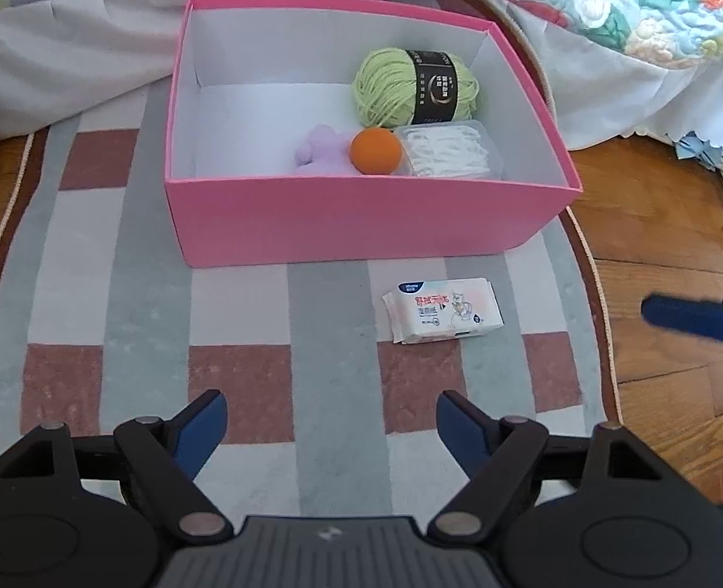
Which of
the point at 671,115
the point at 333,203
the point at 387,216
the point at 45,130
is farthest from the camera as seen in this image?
the point at 671,115

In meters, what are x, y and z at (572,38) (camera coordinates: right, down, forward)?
(0.224, -0.262, 0.356)

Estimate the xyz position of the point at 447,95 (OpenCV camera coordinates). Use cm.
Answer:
(8.0, -17.9, 36.0)

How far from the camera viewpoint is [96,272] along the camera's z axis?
28.6 centimetres

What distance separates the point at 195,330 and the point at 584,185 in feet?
1.50

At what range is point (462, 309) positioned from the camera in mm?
327

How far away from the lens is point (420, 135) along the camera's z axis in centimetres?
35.1

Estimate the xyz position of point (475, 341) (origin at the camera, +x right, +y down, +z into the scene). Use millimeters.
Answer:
(93, 38, 345)

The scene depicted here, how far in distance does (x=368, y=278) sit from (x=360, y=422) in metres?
0.11

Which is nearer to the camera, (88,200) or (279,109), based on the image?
(88,200)

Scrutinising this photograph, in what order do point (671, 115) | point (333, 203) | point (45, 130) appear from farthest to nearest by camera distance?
point (671, 115) > point (45, 130) > point (333, 203)

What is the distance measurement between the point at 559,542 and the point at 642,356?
0.44 m

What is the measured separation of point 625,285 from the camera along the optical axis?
429mm

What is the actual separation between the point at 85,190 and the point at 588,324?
18.76 inches

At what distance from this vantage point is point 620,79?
382mm

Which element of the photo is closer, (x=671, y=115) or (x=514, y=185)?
(x=514, y=185)

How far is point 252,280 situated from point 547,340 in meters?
0.26

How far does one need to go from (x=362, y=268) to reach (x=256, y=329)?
96 mm

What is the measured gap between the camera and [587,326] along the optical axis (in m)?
0.38

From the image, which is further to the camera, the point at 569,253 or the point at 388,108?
the point at 569,253

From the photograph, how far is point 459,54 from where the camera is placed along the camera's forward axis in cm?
38.7

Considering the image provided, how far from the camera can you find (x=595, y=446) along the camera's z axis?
0.256 feet

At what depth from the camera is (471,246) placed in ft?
1.16
